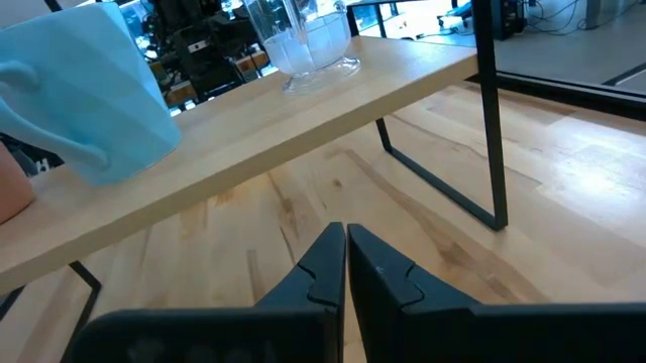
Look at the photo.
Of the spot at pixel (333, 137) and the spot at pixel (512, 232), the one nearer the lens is the spot at pixel (333, 137).
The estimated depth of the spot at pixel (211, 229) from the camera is sixteen inches.
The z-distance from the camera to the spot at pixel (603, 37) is one hundred one inches.
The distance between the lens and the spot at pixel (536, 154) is thirteen inches.
